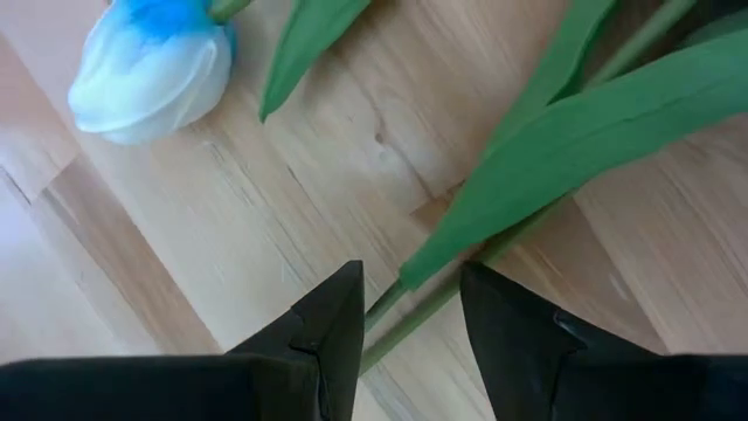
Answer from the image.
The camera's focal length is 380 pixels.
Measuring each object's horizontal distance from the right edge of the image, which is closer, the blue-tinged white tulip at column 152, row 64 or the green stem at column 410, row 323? the green stem
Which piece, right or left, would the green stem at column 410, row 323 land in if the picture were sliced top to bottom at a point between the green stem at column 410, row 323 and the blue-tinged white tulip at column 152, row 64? right
